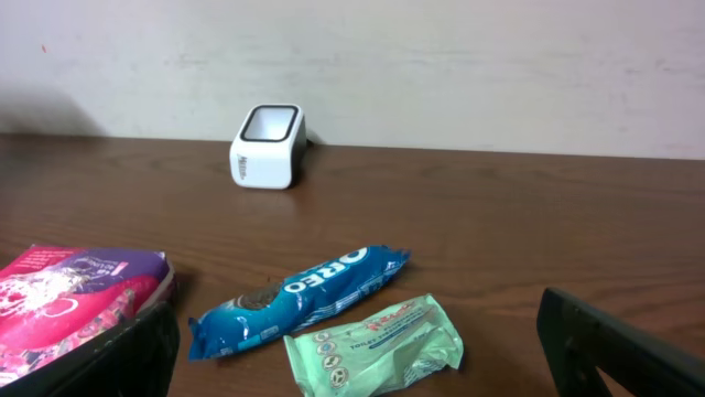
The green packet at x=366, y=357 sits 15.7 cm from the gripper's fingertips.
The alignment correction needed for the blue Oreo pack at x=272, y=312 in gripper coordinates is 6.0 cm left and 12.3 cm down.
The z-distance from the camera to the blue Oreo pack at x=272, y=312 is 27.4 cm.
